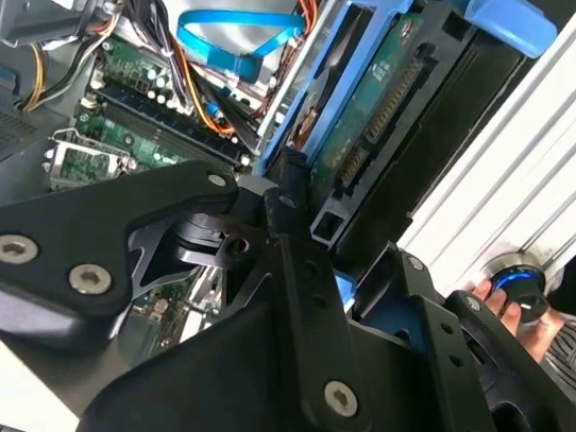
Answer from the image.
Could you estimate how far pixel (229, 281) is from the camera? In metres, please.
Close to 0.106 metres.

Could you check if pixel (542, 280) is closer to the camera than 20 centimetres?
No.

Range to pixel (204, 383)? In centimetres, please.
Roughly 6.4 centimetres.

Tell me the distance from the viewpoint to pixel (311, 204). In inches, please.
It's 5.1 inches away.

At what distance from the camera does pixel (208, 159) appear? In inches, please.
Pixel (208, 159) sits about 15.6 inches away.

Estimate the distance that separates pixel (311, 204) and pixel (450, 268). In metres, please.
The distance is about 0.406 metres.

